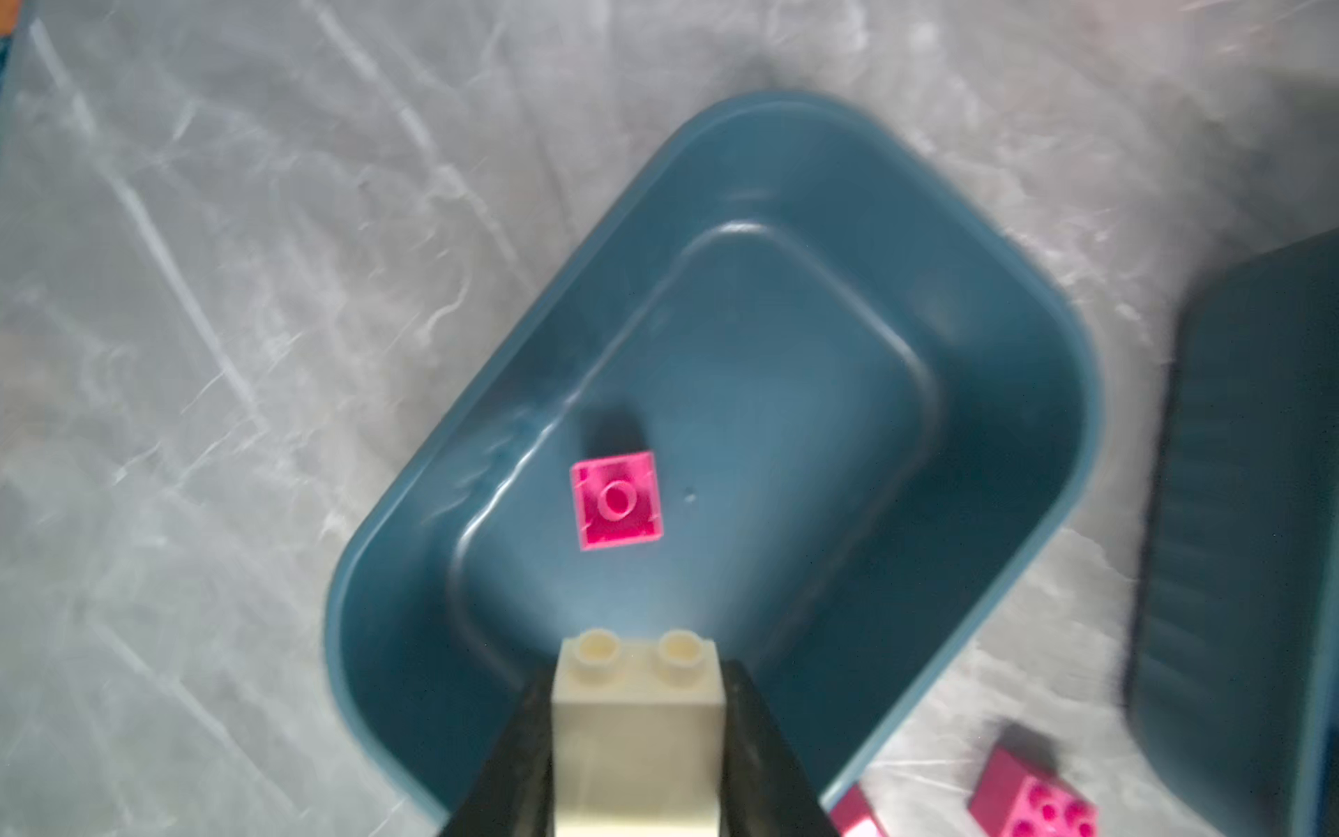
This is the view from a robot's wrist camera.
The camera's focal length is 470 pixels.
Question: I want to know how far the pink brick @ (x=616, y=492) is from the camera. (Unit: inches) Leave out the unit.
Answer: 7.3

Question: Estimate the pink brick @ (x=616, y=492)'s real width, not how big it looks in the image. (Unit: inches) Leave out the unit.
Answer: 1.3

